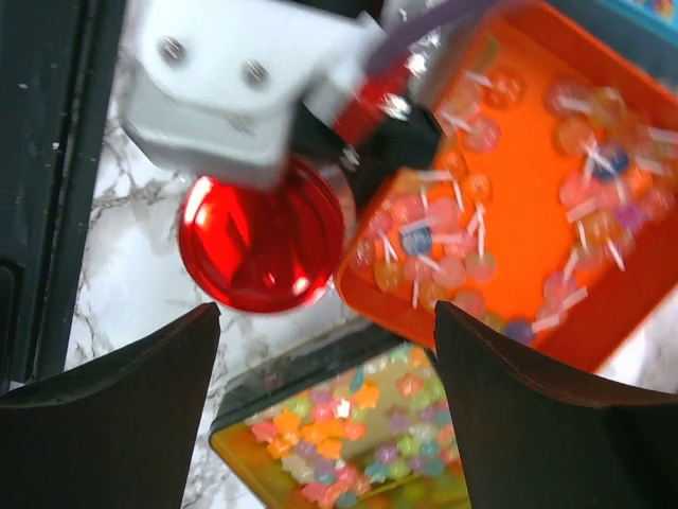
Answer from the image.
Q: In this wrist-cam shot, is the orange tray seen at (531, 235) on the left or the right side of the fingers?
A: right
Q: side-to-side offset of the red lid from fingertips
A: left: 2.3 centimetres
